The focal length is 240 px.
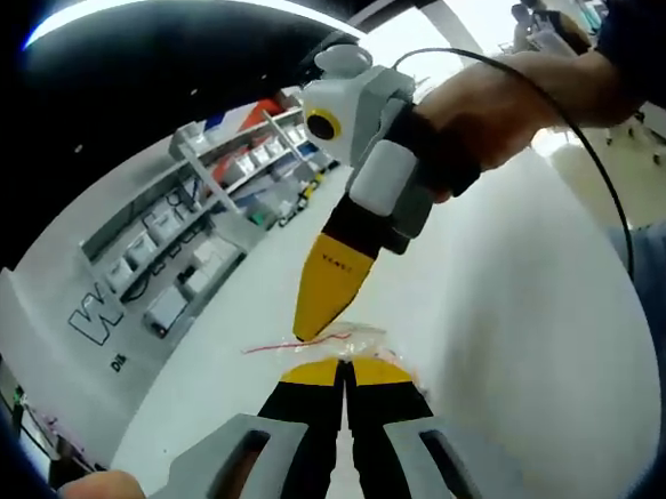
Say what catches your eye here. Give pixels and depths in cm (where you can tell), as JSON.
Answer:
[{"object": "table", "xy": [523, 355], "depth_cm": 11.4}, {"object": "black cable", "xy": [601, 171]}, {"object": "bag", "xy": [358, 344]}]

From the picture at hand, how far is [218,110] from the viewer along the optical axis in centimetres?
322.4

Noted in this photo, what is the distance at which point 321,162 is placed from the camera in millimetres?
4233

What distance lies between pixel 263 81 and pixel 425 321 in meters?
4.875

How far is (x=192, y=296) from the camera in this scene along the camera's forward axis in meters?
2.257

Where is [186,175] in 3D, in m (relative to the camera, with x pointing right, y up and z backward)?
(-1.822, 0.921, -2.514)

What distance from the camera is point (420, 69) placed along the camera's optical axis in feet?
13.616

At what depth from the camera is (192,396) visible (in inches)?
15.14

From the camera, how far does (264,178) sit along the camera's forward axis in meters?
3.727

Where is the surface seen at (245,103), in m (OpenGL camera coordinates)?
(-1.665, 2.711, -3.702)

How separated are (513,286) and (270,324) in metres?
0.383

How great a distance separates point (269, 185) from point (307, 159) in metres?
0.807

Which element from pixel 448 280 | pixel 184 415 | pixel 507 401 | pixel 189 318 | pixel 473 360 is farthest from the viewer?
pixel 189 318

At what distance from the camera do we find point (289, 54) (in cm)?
338.5

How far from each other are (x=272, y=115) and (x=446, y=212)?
483.9 cm

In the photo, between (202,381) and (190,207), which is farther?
(190,207)

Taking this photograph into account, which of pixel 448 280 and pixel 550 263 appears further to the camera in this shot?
pixel 448 280

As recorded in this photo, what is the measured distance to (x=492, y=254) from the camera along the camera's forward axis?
0.664ft
